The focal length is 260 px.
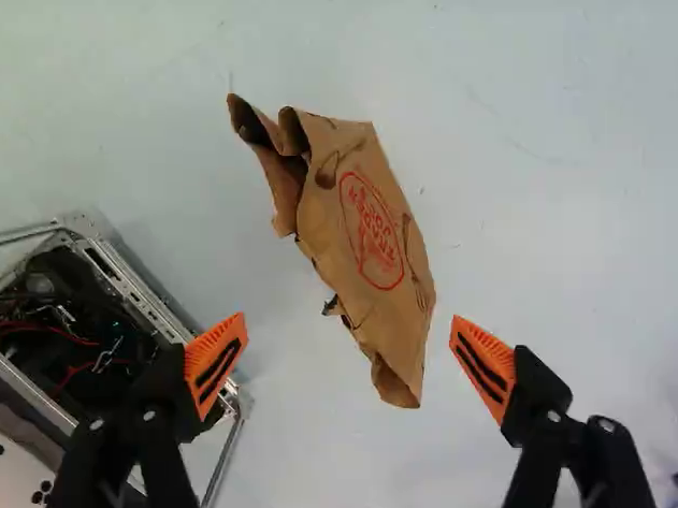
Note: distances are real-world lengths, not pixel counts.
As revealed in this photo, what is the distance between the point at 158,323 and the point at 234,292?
0.519ft

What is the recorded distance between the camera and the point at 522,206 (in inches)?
21.35

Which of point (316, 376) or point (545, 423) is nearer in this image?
point (545, 423)

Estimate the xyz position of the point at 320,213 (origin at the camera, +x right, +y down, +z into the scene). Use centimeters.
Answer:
(-1.8, -4.0, 25.9)

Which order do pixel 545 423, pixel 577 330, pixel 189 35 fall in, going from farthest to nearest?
pixel 577 330
pixel 189 35
pixel 545 423

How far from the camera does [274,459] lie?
76.4 cm

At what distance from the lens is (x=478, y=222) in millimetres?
553

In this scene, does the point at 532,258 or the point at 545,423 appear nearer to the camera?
the point at 545,423

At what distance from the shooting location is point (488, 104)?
1.600ft

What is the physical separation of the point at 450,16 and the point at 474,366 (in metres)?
0.588

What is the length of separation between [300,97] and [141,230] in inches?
16.78

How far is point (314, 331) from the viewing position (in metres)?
0.631

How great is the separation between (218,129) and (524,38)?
0.581 m

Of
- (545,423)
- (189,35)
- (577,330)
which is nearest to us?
(545,423)

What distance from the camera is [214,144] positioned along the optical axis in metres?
0.503

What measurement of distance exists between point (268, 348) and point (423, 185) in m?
0.532

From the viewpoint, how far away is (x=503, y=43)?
0.457 metres

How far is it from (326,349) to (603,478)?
0.626 metres

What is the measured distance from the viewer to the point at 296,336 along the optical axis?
2.085ft

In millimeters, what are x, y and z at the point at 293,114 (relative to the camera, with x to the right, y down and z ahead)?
(-33, -102, 193)

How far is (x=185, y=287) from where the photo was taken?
0.593 metres

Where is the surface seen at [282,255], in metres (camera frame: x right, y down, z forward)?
(-0.126, 0.003, 0.572)

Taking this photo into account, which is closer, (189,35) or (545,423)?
(545,423)
